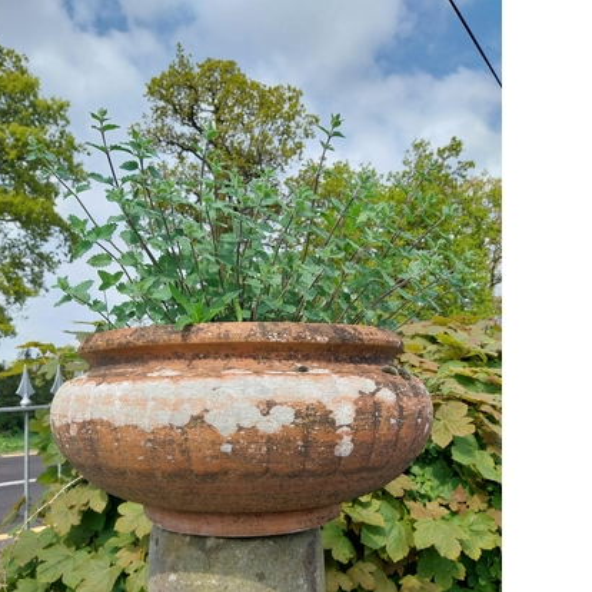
What would a ruler say the terracotta urn is, lengthwise? Tell me briefly.
Answer:
Somewhere around 540 millimetres.
Please report the distance between the lens and the terracotta urn. Tell me briefly.
Answer:
The camera is 1148 millimetres from the terracotta urn.
